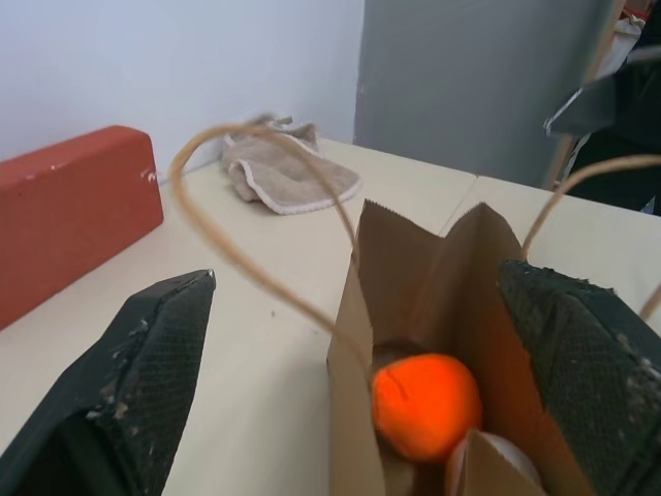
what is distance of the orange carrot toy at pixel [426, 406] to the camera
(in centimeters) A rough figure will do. Estimated at 24cm.
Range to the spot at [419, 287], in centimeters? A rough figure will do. Roughly 28cm from the viewpoint.
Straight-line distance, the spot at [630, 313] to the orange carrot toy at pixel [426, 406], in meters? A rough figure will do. approx 0.19m
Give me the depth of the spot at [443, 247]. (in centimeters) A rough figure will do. The depth is 26cm.
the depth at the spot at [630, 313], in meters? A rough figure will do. 0.07m.
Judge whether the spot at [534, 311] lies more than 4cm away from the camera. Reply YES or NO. YES
